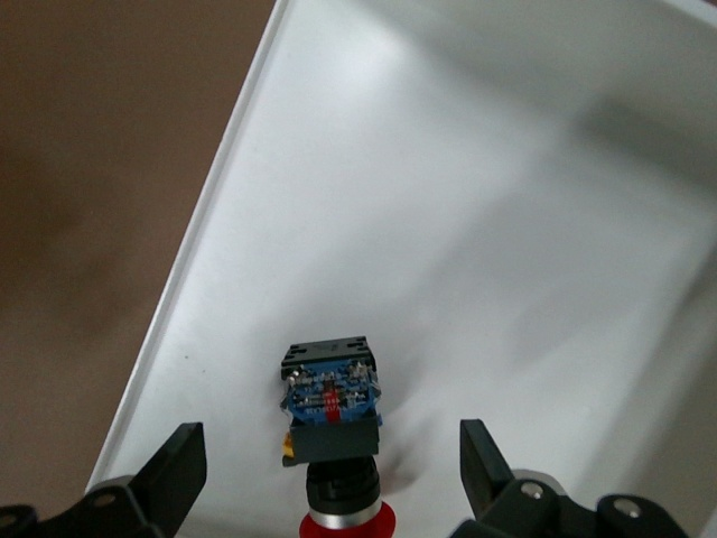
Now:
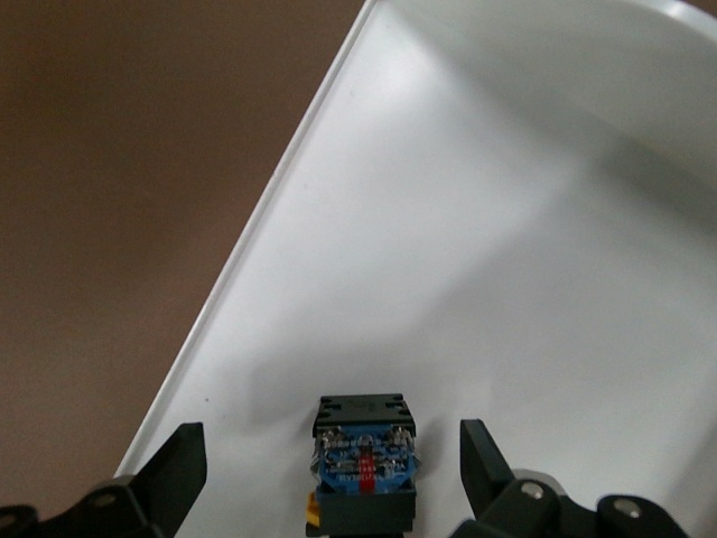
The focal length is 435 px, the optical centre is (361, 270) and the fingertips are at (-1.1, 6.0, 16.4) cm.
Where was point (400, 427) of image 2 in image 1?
[359, 361]
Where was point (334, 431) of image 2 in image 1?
[298, 370]
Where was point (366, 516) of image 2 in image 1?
[335, 443]
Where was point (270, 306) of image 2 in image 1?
[235, 265]
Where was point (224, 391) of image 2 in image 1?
[202, 348]
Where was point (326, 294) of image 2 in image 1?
[287, 249]
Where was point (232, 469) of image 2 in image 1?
[216, 416]
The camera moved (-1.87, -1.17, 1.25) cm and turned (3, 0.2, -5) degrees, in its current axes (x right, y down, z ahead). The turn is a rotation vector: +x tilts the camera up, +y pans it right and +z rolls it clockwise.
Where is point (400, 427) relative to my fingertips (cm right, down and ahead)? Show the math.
In image 1: (359, 361)
Lens distortion: small
With the camera's turn undone = (359, 361) rotated by (-3, -0.2, 5) degrees = (348, 384)
Disparity in x = 348 − 400 = -52 px
Pixels from centre = 348 − 361 = -13 px
Depth = (focal length × move right − pixels from centre × move ahead) ÷ disparity = (435 × (-1.87) − (-13) × 1.25) ÷ (-52) = (-813.45 − (-16.25)) ÷ (-52) = -797.2 ÷ (-52) = 15.3 cm
Right of the camera = (x − centre x) × depth ÷ focal length = (400 − 361) × 15.3 ÷ 435 = 1.4 cm
Down from the camera = (y − centre y) × depth ÷ focal length = (427 − 270) × 15.3 ÷ 435 = 5.5 cm
From the fingertips = (right, down, depth) − fingertips = (1.4, 5.5, 15.3) − (-1.1, 6.0, 16.4) = (2.5, -0.5, -1.1) cm
Between the fingers? maybe
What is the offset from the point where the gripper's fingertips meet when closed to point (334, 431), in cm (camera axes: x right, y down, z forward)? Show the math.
In image 1: (298, 370)
Lens distortion: small
With the camera's turn undone = (298, 370) rotated by (-3, -0.2, 5) degrees = (286, 388)
Disparity in x = 286 − 334 = -48 px
Pixels from centre = 286 − 361 = -75 px
Depth = (focal length × move right − pixels from centre × move ahead) ÷ disparity = (435 × (-1.87) − (-75) × 1.25) ÷ (-48) = (-813.45 − (-93.75)) ÷ (-48) = -719.7 ÷ (-48) = 15.0 cm
Right of the camera = (x − centre x) × depth ÷ focal length = (334 − 361) × 15.0 ÷ 435 = -0.9 cm
Down from the camera = (y − centre y) × depth ÷ focal length = (431 − 270) × 15.0 ÷ 435 = 5.6 cm
From the fingertips = (right, down, depth) − fingertips = (-0.9, 5.6, 15.0) − (-1.1, 6.0, 16.4) = (0.2, -0.4, -1.4) cm
Between the fingers? yes
